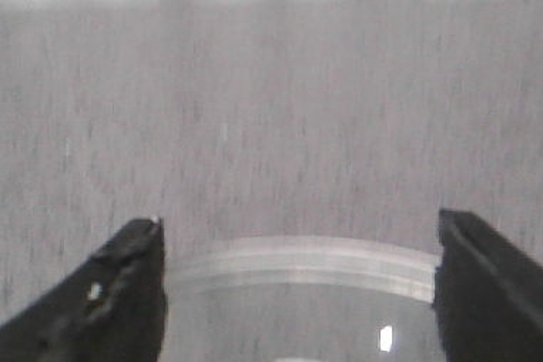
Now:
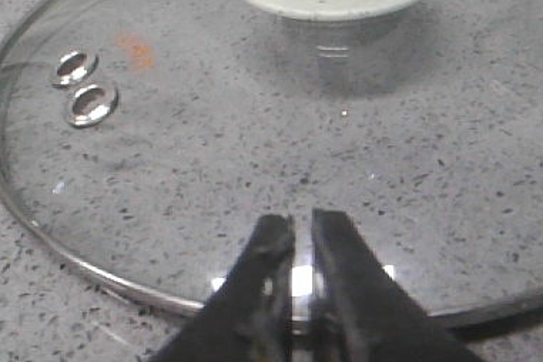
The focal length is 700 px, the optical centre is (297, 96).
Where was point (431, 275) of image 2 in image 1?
out of view
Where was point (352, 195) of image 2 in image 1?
out of view
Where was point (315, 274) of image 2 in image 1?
moved
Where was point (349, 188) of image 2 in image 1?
out of view
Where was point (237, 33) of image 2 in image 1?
out of view
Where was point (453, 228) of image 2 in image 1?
out of view
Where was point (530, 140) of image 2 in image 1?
out of view
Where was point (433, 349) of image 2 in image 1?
on the gripper
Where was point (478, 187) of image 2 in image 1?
out of view
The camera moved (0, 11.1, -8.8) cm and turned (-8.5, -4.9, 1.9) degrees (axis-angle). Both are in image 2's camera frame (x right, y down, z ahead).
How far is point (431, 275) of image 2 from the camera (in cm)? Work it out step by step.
In image 1: out of view, so can't triangulate
Depth ~ 16.8 cm
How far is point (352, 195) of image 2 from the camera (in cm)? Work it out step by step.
In image 1: out of view, so can't triangulate
Depth ~ 19.2 cm
